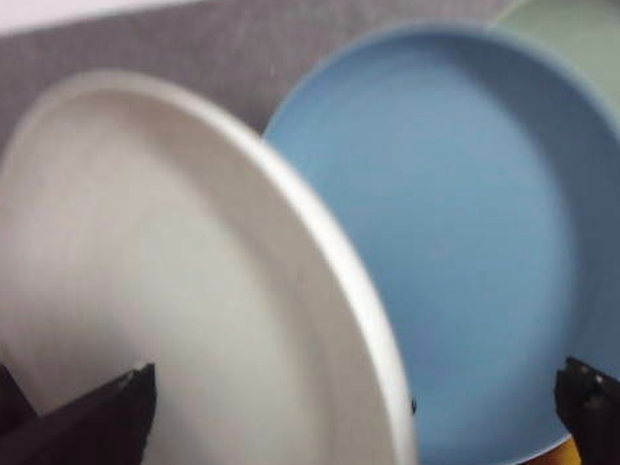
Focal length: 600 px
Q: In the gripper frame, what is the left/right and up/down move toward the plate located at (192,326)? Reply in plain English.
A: The gripper should go 0.059 m left and 0.025 m down.
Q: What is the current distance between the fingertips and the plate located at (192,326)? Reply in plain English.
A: Around 0.100 m, I'd say.
